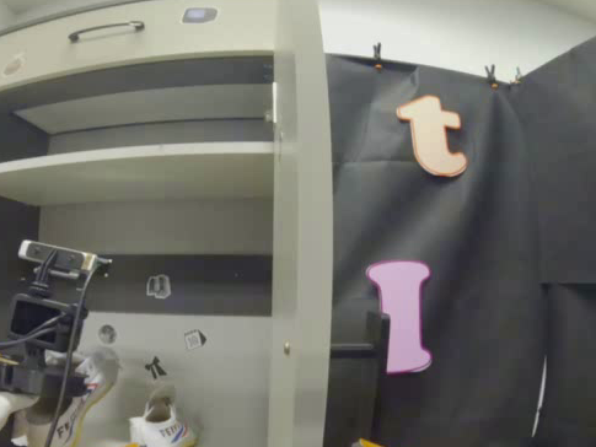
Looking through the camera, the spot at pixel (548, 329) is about 92 centimetres away.
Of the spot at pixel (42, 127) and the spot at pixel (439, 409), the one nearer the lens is the spot at pixel (42, 127).
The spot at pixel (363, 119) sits 106 centimetres from the camera.
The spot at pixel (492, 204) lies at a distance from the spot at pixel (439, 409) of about 65 centimetres.
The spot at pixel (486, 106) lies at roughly 108 centimetres from the camera.
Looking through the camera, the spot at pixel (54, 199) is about 64 centimetres away.
